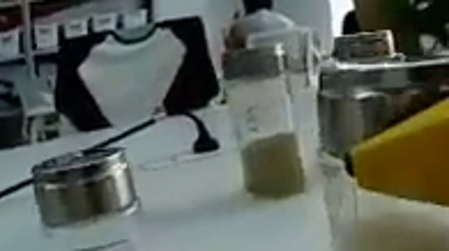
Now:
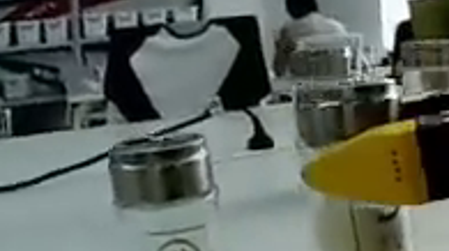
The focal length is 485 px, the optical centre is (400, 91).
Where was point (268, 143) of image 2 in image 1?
[213, 145]
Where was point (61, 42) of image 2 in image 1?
[13, 56]
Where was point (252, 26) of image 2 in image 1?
[197, 27]
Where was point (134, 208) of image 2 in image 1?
[64, 226]
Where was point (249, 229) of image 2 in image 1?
[191, 236]
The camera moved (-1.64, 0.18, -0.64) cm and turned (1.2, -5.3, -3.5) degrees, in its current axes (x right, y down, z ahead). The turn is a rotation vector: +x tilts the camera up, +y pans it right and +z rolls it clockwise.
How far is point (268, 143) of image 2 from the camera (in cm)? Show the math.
Match in image 1: (213, 145)
Lens distortion: too large to triangulate
Depth by eye ≈ 60.8 cm
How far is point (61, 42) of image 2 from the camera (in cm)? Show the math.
Match in image 1: (13, 56)
Lens distortion: too large to triangulate
Depth by eye ≈ 397.6 cm
